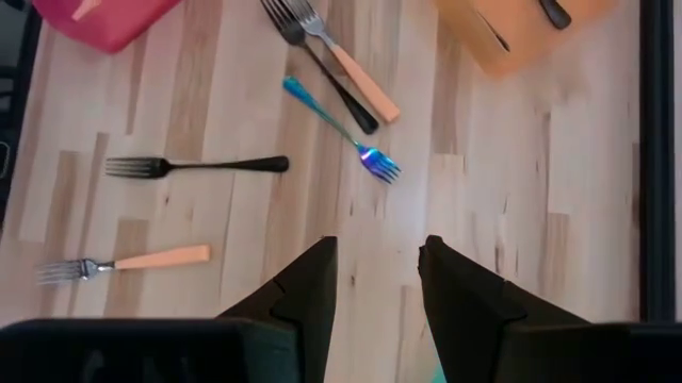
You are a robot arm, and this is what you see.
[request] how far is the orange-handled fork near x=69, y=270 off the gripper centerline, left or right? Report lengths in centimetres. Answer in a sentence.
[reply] The lateral shift required before the jaws line up with the orange-handled fork near x=69, y=270 is 32.8 cm to the left.
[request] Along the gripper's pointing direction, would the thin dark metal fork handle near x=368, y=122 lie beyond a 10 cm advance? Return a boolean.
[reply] True
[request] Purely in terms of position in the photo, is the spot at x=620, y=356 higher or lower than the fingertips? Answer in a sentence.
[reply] In the photo, the spot at x=620, y=356 appears lower than the fingertips.
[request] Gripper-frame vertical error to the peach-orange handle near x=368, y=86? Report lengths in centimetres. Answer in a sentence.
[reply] The up/down move of the end effector in its own frame that lines it up with the peach-orange handle near x=368, y=86 is 3.2 cm up.
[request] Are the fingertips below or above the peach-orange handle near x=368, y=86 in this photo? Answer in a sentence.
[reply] The fingertips appear below the peach-orange handle near x=368, y=86 in the photo.
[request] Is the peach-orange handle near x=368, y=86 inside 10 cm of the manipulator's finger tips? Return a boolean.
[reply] False
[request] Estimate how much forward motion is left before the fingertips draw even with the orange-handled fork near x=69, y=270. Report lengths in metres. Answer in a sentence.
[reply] Ignoring sideways offset, the orange-handled fork near x=69, y=270 is ahead of the fingertips along the gripper's pointing direction by 0.241 m.
